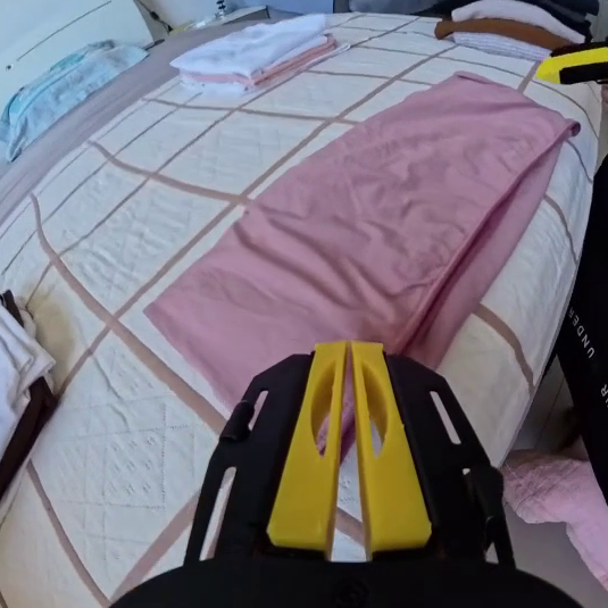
(1) At what distance from the camera does the spot at (377, 489) appear? (Unit: cm)
Solution: 6.5 centimetres
(2) In this picture, how far from the camera is the spot at (417, 185)? (Unit: cm)
Solution: 30.2 centimetres
(3) So how far away from us is the spot at (226, 590) in this picture? (Unit: cm)
Solution: 4.1 centimetres
(4) Estimate the camera's range to the spot at (261, 318). (Unit: cm)
Solution: 24.7 centimetres
(5) The spot at (206, 282) or the spot at (122, 493), farther from camera?
Solution: the spot at (206, 282)
(6) I want to know how far the spot at (144, 509) is from the camera. (Unit: cm)
Solution: 19.0 centimetres
